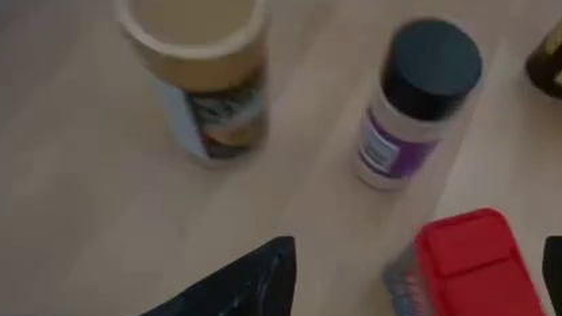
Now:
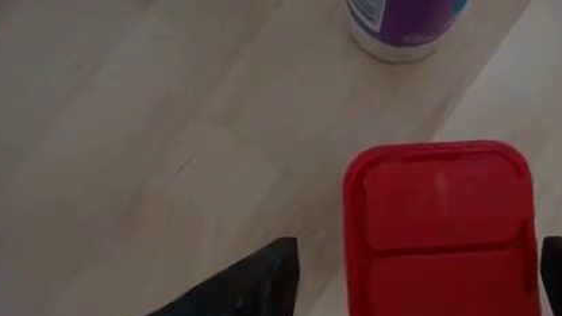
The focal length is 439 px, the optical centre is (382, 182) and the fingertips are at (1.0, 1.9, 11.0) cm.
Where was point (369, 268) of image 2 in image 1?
[444, 286]
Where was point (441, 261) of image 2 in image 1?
[474, 274]
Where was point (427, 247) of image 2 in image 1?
[465, 268]
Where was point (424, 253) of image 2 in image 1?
[465, 271]
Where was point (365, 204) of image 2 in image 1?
[433, 252]
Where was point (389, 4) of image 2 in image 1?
[399, 154]
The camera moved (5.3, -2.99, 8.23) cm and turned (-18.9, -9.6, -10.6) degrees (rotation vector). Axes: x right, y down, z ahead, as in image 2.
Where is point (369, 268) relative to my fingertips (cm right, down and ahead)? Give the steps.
Same point in image 1: (444, 286)
Lens distortion: small
Corrected for the turn = (444, 286) rotated by (18.9, 9.6, 10.6) degrees = (512, 157)
Disparity in x = 512 - 369 = 143 px
Pixels from centre = 512 - 382 = 130 px
Depth = (focal length * move right - pixels from centre * move ahead) / disparity = (439 * 5.3 - 130 * 8.23) / 143 = (2326.7 - 1069.9) / 143 = 1256.8 / 143 = 8.8 cm
Right of the camera = (x - centre x) * depth / focal length = (369 - 382) * 8.8 / 439 = -0.3 cm
Down from the camera = (y - centre y) * depth / focal length = (268 - 182) * 8.8 / 439 = 1.7 cm
From the fingertips = (right, down, depth) - fingertips = (-0.3, 1.7, 8.8) - (1.0, 1.9, 11.0) = (-1.3, -0.2, -2.2) cm
Between the fingers? yes
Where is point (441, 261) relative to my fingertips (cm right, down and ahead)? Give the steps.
Same point in image 1: (474, 274)
Lens distortion: small
Corrected for the turn = (474, 274) rotated by (18.9, 9.6, 10.6) degrees = (546, 152)
Disparity in y = 152 - 261 = -109 px
Pixels from centre = 152 - 182 = -30 px
Depth = (focal length * move down - pixels from centre * move ahead) / disparity = (439 * (-2.99) - (-30) * 8.23) / (-109) = (-1312.61 - (-246.9)) / (-109) = -1065.71 / (-109) = 9.8 cm
Right of the camera = (x - centre x) * depth / focal length = (441 - 382) * 9.8 / 439 = 1.3 cm
Down from the camera = (y - centre y) * depth / focal length = (261 - 182) * 9.8 / 439 = 1.8 cm
From the fingertips = (right, down, depth) - fingertips = (1.3, 1.8, 9.8) - (1.0, 1.9, 11.0) = (0.3, -0.1, -1.2) cm
Between the fingers? yes
